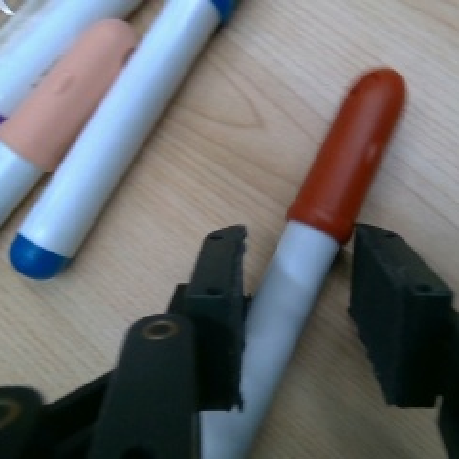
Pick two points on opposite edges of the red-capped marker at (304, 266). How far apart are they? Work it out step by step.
Physical size ≈ 1.3 cm
Endpoints: (277, 253), (323, 275)
Size in the image = √((323 - 277)² + (275 - 253)²) = 51 px
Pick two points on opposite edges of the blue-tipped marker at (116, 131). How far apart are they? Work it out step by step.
Physical size ≈ 1.5 cm
Endpoints: (92, 116), (140, 147)
Size in the image = √((140 - 92)² + (147 - 116)²) = 57 px
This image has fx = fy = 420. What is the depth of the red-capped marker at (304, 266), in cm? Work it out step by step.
Depth = focal length · physical size / size in the image = 420 · 1.3 / 51 = 10.7 cm
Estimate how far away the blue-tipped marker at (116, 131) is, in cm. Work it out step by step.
Depth = focal length · physical size / size in the image = 420 · 1.5 / 57 = 11.1 cm
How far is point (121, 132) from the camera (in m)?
0.110
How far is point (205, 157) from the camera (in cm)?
12.2
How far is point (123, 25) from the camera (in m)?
0.117
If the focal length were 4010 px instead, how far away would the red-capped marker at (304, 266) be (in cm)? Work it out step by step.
Depth = focal length · physical size / size in the image = 4010 · 1.3 / 51 = 102.2 cm
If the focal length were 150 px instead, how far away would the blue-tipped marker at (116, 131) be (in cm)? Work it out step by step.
Depth = focal length · physical size / size in the image = 150 · 1.5 / 57 = 3.9 cm
